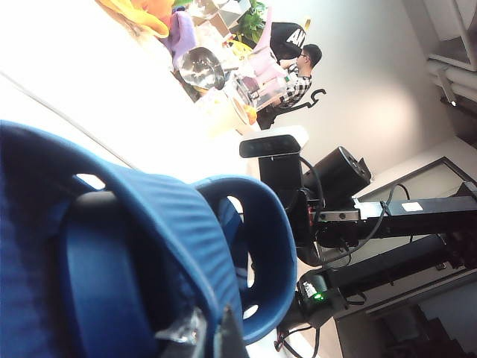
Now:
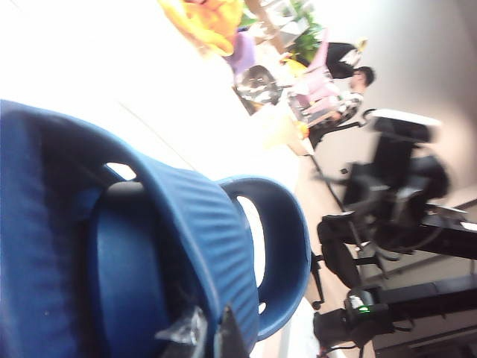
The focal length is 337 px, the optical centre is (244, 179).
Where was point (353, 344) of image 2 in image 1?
[309, 325]
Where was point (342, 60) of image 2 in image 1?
[288, 40]
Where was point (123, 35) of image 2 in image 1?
[36, 17]
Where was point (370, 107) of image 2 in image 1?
[317, 87]
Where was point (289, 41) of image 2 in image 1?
[232, 21]
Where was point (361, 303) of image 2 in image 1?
[314, 291]
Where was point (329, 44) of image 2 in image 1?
[274, 24]
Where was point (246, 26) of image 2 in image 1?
[183, 5]
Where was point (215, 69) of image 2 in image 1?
[151, 53]
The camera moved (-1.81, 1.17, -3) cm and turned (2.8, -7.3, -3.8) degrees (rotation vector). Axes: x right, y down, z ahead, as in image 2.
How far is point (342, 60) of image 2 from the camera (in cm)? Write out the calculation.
Same point in image 1: (288, 40)
Lens distortion: small
With the camera's turn undone = (288, 40) rotated by (-2.8, 7.3, 3.8) degrees = (340, 60)
Shift in x = 340 − 342 = -2 px, too small to triangulate
Depth by eye ≈ 179.9 cm
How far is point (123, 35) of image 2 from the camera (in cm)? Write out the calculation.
Same point in image 1: (36, 17)
Lens distortion: small
With the camera's turn undone = (36, 17) rotated by (-2.8, 7.3, 3.8) degrees = (104, 35)
Shift in x = 104 − 123 = -19 px
Pixels from centre = 104 − 244 = -140 px
Depth = (focal length × move right − pixels from centre × move ahead) / shift = (337 × (-1.81) − (-140) × (-3)) / (-19) = (-609.97 − 420) / (-19) = -1029.97 / (-19) = 54.2 cm
